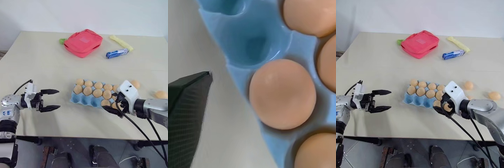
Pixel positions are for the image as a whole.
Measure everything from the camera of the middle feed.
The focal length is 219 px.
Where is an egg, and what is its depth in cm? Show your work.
Location: (282, 93)
Opposite edges: (267, 62), (298, 126)
Apparent size = √((298 − 267)² + (126 − 62)²) = 71 px
Real size ≈ 3.8 cm
Depth = focal length × real size ÷ apparent size = 219 × 3.8 ÷ 71 = 11.7 cm
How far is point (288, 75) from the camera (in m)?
0.113
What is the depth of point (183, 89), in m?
0.072
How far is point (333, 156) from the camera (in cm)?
10.4
